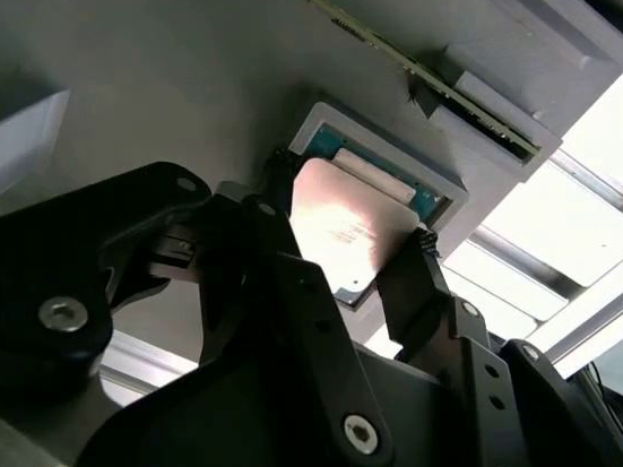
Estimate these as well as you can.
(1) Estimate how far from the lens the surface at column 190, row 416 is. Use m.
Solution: I'd estimate 0.06 metres.
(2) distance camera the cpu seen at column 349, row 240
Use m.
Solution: Approximately 0.15 metres.
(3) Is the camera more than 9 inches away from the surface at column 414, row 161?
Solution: no
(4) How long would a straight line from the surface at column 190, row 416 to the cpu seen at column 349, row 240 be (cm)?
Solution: Roughly 9 centimetres.
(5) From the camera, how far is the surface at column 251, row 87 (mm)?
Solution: I'd estimate 139 millimetres.
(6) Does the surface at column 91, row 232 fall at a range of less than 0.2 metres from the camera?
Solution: yes
